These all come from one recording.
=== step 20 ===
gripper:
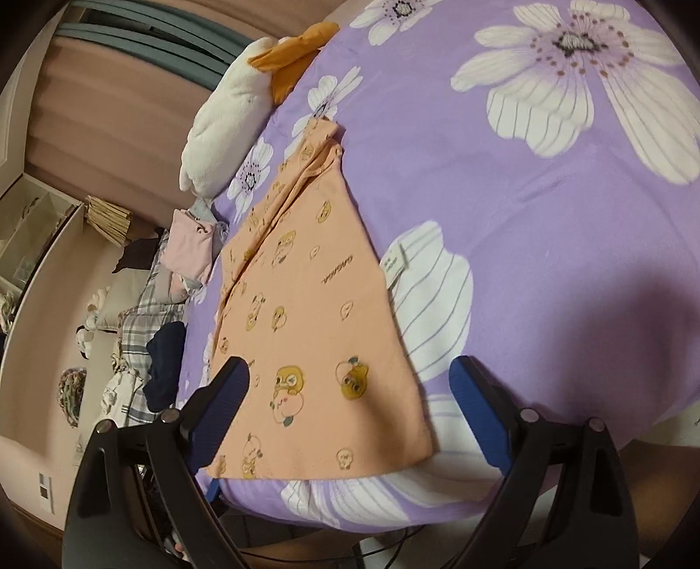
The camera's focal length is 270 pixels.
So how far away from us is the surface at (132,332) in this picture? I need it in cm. 88.0 cm
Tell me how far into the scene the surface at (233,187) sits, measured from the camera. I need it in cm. 69.5 cm
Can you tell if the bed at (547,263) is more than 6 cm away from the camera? yes
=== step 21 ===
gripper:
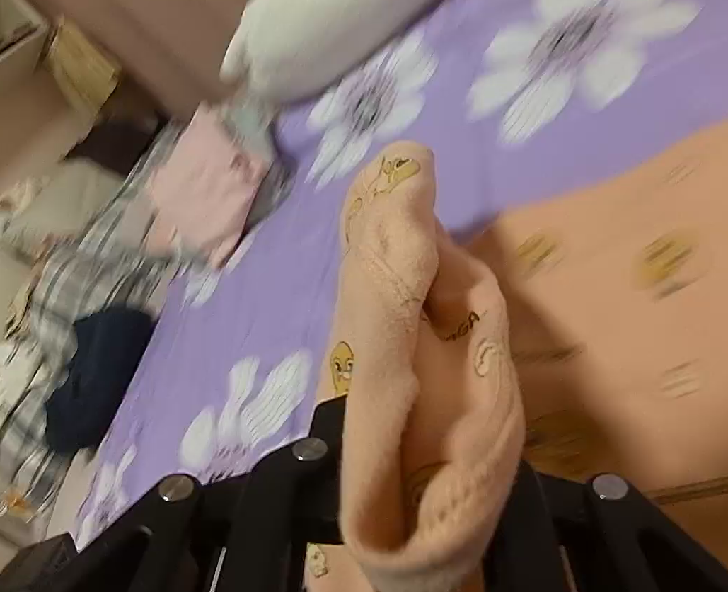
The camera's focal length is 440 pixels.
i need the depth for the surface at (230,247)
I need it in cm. 65.2 cm
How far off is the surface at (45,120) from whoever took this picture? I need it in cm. 132.9 cm
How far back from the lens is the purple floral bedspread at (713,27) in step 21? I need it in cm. 18.5 cm
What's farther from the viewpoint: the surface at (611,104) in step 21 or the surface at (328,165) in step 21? the surface at (328,165) in step 21
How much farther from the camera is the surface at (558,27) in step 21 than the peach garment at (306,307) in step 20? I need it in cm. 13.0 cm
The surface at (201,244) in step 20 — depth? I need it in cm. 70.3 cm
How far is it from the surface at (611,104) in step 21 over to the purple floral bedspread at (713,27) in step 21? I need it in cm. 11.2 cm
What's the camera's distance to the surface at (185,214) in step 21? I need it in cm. 67.8 cm
